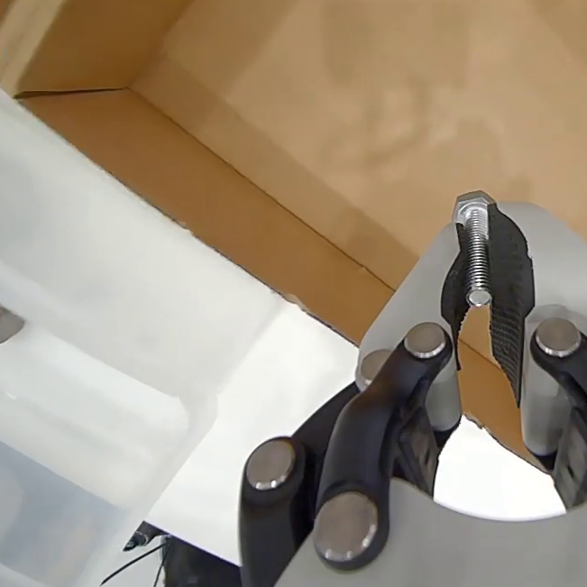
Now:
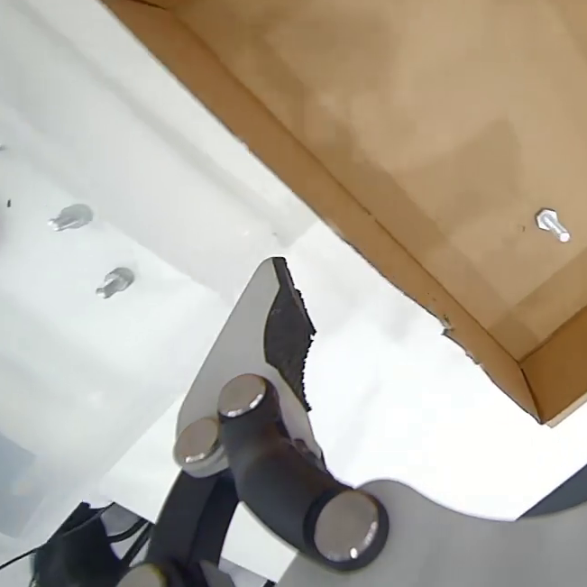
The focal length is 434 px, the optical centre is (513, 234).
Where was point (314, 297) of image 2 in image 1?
[326, 350]
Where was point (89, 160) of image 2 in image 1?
[93, 240]
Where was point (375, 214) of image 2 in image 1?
[371, 264]
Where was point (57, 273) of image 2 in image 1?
[89, 345]
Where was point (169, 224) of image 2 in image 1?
[176, 293]
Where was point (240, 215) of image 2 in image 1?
[239, 278]
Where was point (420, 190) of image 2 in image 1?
[415, 235]
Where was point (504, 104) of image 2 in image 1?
[494, 129]
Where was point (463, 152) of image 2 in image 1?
[455, 189]
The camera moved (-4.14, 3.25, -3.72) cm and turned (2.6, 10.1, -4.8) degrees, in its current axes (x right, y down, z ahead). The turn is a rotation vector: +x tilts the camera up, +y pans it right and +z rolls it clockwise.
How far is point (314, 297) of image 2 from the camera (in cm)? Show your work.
In image 1: (326, 350)
Lens distortion: small
With the camera's turn undone = (326, 350) rotated by (-2.6, -10.1, 4.8) degrees = (212, 363)
Shift in x = 212 − 314 = -102 px
Pixels from centre = 212 − 513 = -301 px
Depth = (focal length × move right − pixels from centre × move ahead) / shift = (434 × (-4.14) − (-301) × (-3.72)) / (-102) = (-1796.76 − 1119.72) / (-102) = -2916.48 / (-102) = 28.6 cm
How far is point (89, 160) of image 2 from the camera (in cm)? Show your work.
In image 1: (93, 240)
Lens distortion: too large to triangulate
Depth ≈ 22.7 cm
